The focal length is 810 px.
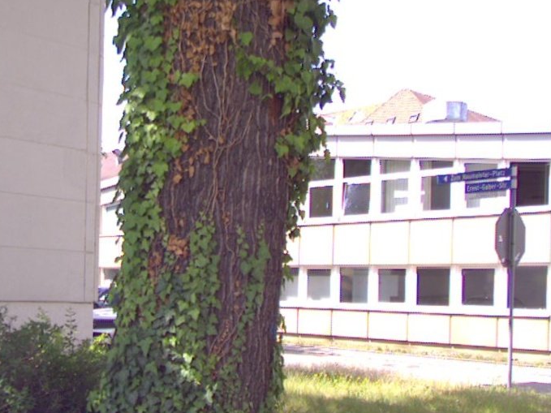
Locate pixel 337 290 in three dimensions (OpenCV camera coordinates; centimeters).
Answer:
(179, 244, 2500)

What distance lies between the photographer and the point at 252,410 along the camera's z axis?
26.3 feet

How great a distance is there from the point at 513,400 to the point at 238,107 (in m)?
8.30

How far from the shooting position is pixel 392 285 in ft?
80.4

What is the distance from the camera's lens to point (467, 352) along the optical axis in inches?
838

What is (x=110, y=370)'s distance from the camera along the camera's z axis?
3.57 metres

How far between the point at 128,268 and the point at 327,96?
1343 millimetres

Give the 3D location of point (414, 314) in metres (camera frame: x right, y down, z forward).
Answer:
(3.70, 2.90, 23.29)

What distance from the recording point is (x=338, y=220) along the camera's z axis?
2500 centimetres

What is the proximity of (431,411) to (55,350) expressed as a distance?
5.47 meters

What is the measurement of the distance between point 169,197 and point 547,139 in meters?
19.4

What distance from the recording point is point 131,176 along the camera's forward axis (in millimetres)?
3746

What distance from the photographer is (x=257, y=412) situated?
7986mm

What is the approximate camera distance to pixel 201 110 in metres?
3.69

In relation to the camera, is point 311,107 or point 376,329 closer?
point 311,107

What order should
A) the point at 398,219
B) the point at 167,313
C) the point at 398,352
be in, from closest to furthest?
1. the point at 167,313
2. the point at 398,352
3. the point at 398,219

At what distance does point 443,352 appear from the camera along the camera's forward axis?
2169 centimetres

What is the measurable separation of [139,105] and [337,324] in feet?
70.4

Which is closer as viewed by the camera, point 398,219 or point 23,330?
point 23,330

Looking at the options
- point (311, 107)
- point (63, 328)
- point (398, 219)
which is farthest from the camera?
point (398, 219)

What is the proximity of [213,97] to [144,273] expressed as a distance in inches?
31.9

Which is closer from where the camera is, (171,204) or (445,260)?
(171,204)

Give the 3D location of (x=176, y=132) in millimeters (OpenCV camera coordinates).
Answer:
(-446, -319, 3644)
